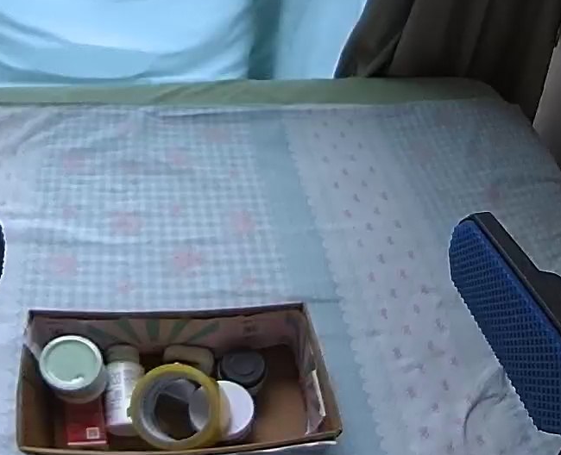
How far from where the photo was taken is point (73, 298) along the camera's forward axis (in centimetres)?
67.4

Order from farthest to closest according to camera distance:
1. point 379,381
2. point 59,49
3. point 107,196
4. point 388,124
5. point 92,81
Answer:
point 92,81 → point 59,49 → point 388,124 → point 107,196 → point 379,381

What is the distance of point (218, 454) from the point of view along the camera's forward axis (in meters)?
0.49

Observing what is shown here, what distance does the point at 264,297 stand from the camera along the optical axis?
71.9cm

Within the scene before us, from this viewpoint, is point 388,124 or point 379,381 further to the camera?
point 388,124

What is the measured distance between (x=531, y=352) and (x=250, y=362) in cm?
54.3

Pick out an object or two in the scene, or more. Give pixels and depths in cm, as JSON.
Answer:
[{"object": "dark lid", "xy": [242, 368], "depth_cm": 60.1}, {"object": "yellow tape roll", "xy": [173, 408], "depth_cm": 60.6}, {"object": "pale green lid", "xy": [72, 365], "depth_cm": 53.4}, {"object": "white bottle", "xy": [123, 385], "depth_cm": 56.6}, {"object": "red pack", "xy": [83, 424], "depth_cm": 53.0}, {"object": "cardboard box", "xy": [316, 385], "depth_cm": 56.3}]

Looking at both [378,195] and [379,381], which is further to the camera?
[378,195]

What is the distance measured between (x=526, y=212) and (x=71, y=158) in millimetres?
777

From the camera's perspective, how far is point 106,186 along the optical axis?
80.6cm

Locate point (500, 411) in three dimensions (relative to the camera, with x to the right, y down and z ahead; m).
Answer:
(0.283, 0.259, 0.630)

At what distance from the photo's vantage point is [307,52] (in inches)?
49.66

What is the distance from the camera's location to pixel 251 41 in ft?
4.00

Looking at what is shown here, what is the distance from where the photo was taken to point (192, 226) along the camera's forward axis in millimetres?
782

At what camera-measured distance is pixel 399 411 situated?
0.63 metres

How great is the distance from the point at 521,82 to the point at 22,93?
109.9 centimetres

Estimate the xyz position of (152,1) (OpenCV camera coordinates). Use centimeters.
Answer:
(-28.5, -49.6, 107.6)

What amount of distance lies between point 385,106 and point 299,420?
2.095ft
